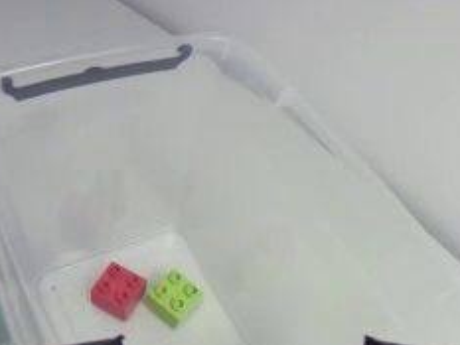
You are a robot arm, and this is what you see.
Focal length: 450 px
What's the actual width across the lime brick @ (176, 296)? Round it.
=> 4 centimeters
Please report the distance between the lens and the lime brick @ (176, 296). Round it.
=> 33 centimeters
